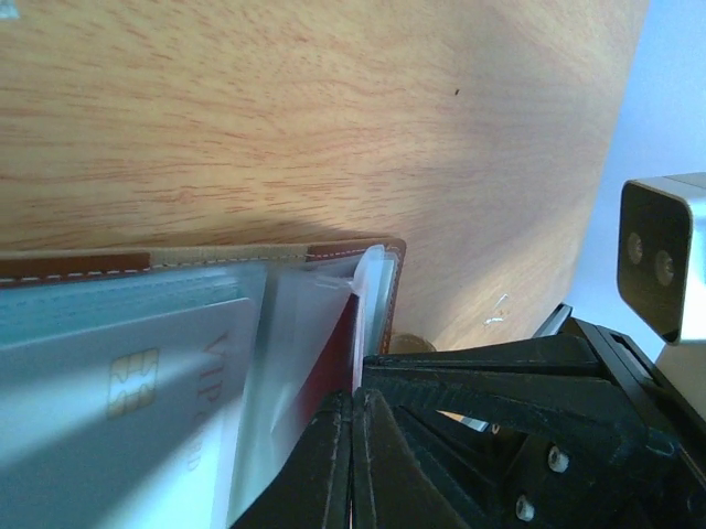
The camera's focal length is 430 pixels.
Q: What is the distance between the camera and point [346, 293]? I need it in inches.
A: ~4.6 in
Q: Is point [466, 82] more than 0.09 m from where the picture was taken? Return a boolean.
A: True
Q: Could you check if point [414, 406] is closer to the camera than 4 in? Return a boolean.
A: False
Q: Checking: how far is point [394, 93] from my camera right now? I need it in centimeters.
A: ~13.4 cm
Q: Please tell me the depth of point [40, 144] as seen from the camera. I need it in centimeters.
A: ~6.4 cm
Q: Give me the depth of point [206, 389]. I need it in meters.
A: ~0.101 m
